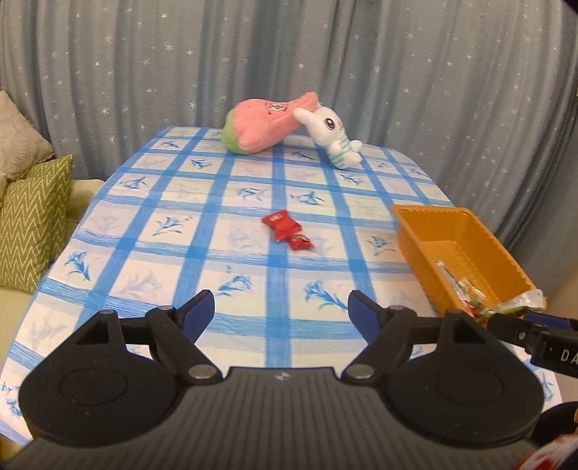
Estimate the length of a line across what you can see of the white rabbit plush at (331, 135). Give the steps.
Physical span ≈ 16.9 cm
Edge pixels: (310, 110), (358, 167)
Apparent span = √((358 - 310)² + (167 - 110)²) = 75 px
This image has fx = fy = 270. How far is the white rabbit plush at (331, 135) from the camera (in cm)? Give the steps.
Distance = focal length · physical span / apparent span = 270 · 16.9 / 75 = 60.8 cm
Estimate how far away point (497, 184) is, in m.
0.915
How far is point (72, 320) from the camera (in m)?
0.239
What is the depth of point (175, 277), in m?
0.326
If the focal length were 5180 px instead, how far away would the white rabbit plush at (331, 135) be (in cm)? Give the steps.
Distance = focal length · physical span / apparent span = 5180 · 16.9 / 75 = 1167.2 cm
